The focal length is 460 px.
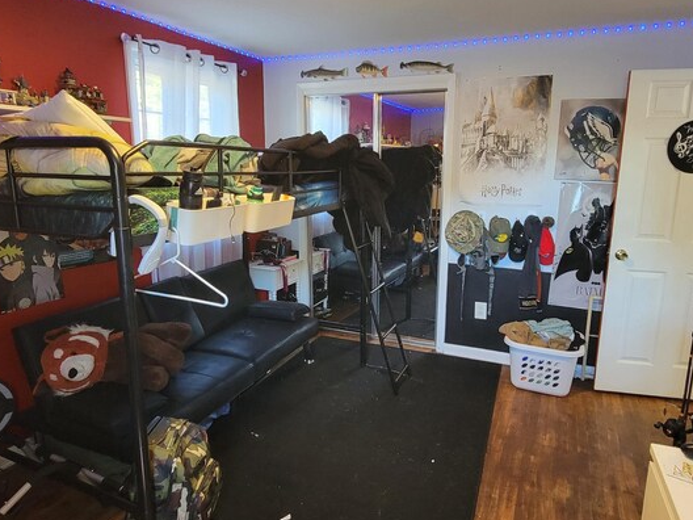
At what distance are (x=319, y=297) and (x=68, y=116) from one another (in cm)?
311

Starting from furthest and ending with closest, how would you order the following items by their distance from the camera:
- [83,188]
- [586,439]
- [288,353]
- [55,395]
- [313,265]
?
1. [313,265]
2. [288,353]
3. [586,439]
4. [55,395]
5. [83,188]

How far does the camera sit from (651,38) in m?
2.78

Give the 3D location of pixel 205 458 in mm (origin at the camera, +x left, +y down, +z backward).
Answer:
(591, 835, -1942)

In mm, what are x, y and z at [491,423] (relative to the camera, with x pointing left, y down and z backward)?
(-886, 996, -2764)

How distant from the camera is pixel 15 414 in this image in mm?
2328

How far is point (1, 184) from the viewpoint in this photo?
5.24ft

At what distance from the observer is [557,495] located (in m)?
2.15

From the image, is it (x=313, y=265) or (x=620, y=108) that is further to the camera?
(x=313, y=265)

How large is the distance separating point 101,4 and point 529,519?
11.1ft

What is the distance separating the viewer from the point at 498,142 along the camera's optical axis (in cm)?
326

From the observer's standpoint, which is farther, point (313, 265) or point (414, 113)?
point (414, 113)

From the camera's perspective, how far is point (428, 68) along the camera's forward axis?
3315mm

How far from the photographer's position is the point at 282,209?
1892 millimetres

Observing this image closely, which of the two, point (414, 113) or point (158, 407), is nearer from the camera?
point (158, 407)

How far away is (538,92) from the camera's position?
308 cm

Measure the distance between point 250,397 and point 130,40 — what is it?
2314 mm

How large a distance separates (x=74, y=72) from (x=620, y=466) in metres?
3.53

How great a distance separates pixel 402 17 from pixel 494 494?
2635 millimetres

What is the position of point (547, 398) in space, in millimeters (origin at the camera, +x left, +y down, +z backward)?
(-1375, 943, -3076)

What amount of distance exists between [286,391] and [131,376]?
5.53ft

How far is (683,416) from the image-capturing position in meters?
2.12

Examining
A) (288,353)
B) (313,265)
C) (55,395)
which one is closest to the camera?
(55,395)
